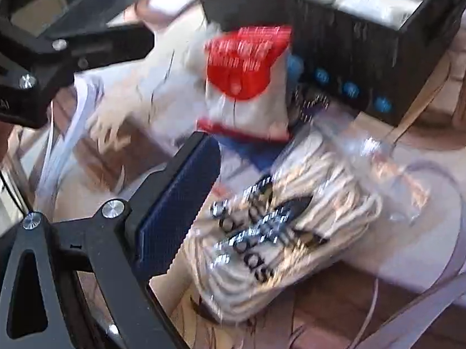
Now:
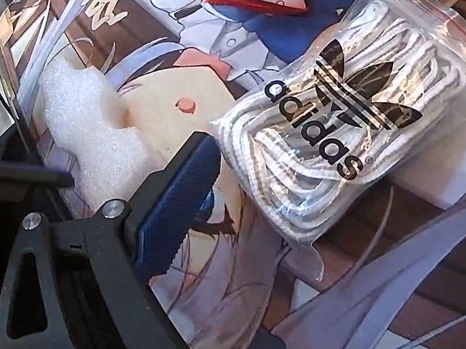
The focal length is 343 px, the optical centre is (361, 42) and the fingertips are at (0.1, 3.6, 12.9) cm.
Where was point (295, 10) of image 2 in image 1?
[280, 141]
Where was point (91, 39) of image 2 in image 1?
[99, 161]
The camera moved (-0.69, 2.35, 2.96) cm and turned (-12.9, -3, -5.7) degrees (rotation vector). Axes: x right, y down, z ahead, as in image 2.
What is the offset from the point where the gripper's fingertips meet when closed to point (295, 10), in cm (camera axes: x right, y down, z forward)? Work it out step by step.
Match in image 1: (280, 141)
Lens distortion: too large to triangulate
Depth by eye ≈ 16.7 cm
Right of the camera = (x - centre x) · depth / focal length = (295 - 361) · 16.7 / 343 = -3.2 cm
Down from the camera = (y - centre y) · depth / focal length = (10 - 42) · 16.7 / 343 = -1.6 cm
Offset = (right, down, depth) - fingertips = (-3.2, -1.6, 16.7) - (0.1, 3.6, 12.9) = (-3.3, -5.2, 3.8) cm
Would closing now pinch that exact spot? no
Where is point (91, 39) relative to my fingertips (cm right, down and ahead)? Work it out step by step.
Match in image 1: (99, 161)
Lens distortion: too large to triangulate
Depth by eye ≈ 16.0 cm
Right of the camera ≈ -16.5 cm
Down from the camera ≈ -0.2 cm
Offset = (right, down, depth) - fingertips = (-16.5, -0.2, 16.0) - (0.1, 3.6, 12.9) = (-16.6, -3.8, 3.1) cm
Would closing now pinch that exact spot? no
